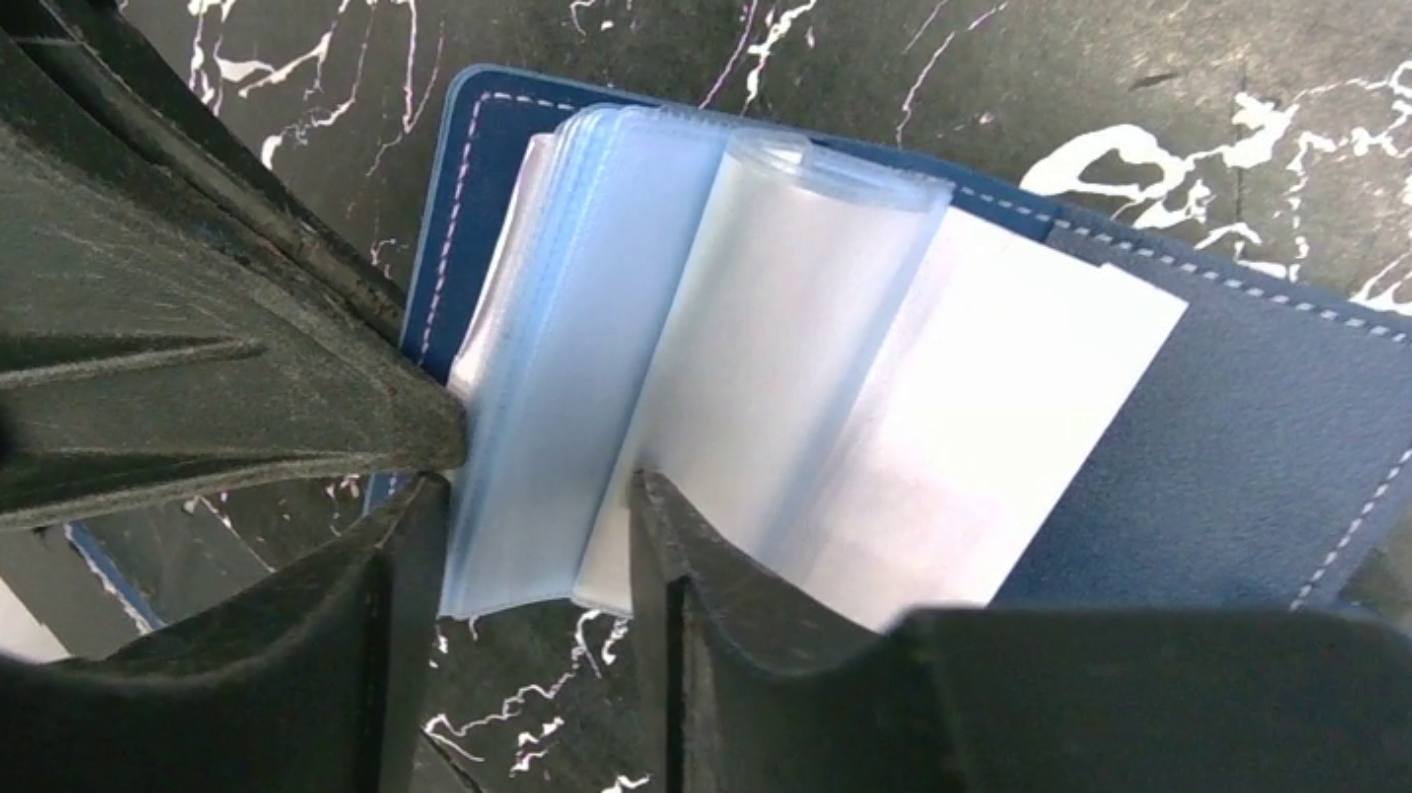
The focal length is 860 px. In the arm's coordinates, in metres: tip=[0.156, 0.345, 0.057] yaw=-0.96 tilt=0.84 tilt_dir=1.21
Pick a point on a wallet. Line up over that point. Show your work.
Wallet: pixel (1237, 498)
Spot straight below the gripper: (534, 490)
Gap right in the picture ~ 0.104 m
Gap up in the picture ~ 0.003 m
Picture right, in the arm's axes = (cos(yaw), sin(yaw)) = (cos(-0.96), sin(-0.96)) = (0.574, -0.819)
Picture up, in the arm's axes = (-sin(yaw), cos(yaw)) = (0.819, 0.574)
Move = gap right * picture right + gap up * picture up = 0.104 * (0.574, -0.819) + 0.003 * (0.819, 0.574) = (0.062, -0.083) m
New position = tip + move = (0.156, 0.345) + (0.062, -0.083) = (0.218, 0.262) m
Distance to move = sqrt(0.062**2 + (-0.083)**2) = 0.104 m
Lined up before the move (within 0.02 m)? 0.104 >= 0.02, so no
